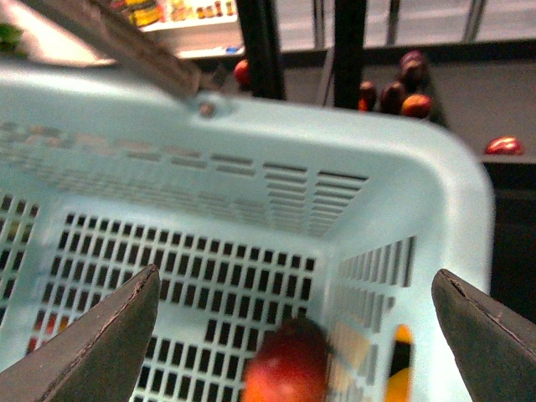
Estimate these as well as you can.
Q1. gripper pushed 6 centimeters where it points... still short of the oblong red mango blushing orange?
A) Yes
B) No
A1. A

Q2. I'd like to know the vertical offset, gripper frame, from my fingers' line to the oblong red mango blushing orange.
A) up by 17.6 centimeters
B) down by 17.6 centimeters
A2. B

